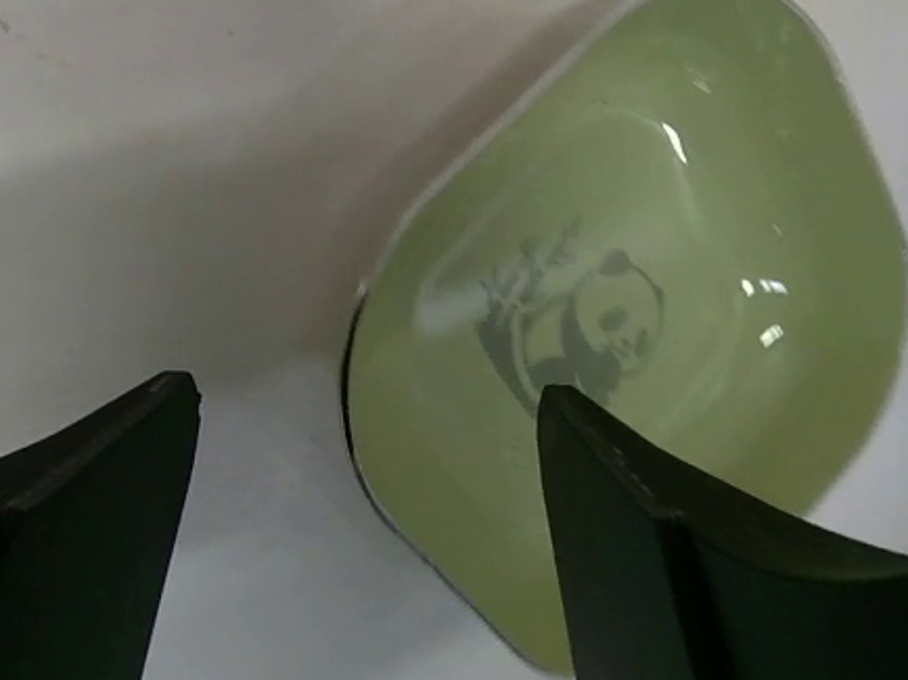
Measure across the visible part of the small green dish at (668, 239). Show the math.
Physical span ≈ 14.5 cm
Edges: (413, 544), (856, 121)
Span in the image = sqrt((856 - 413)^2 + (544 - 121)^2) = 613 px
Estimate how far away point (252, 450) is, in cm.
18.1
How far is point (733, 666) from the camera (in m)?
0.062
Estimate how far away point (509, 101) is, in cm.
19.0
